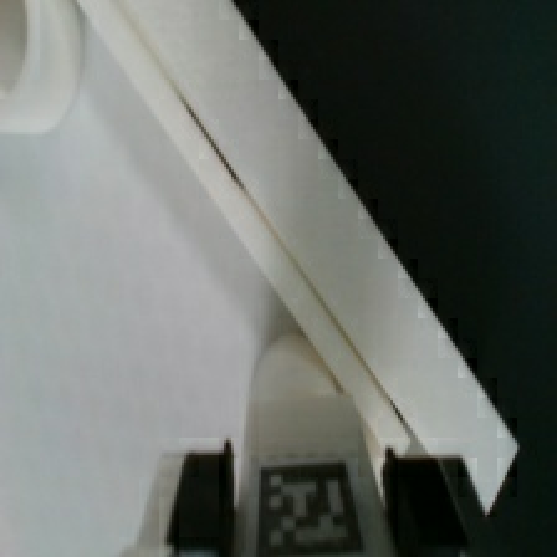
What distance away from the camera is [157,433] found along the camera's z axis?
0.15 meters

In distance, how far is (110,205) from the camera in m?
0.14

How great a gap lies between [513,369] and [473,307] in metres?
0.02

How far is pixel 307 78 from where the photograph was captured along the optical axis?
14.0cm

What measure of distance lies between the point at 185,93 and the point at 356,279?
5.9 centimetres

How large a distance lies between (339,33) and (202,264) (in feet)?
0.22

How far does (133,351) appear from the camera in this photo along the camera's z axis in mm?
143

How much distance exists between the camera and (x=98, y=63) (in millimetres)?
132

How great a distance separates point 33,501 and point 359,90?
14.7 centimetres

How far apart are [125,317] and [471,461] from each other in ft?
0.40

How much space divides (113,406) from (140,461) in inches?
0.60

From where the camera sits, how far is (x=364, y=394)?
0.12 m

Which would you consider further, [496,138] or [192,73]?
[496,138]

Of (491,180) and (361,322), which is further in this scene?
(491,180)

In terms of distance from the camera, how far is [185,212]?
5.49 inches

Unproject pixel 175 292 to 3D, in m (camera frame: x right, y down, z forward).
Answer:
(-0.039, 0.004, 0.142)

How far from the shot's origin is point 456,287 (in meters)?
0.15

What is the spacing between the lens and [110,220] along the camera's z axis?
138mm

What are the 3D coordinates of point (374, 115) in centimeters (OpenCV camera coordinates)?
(3.3, -3.2, 14.3)

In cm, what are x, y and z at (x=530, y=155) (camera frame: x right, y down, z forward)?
(9.4, -2.5, 14.9)
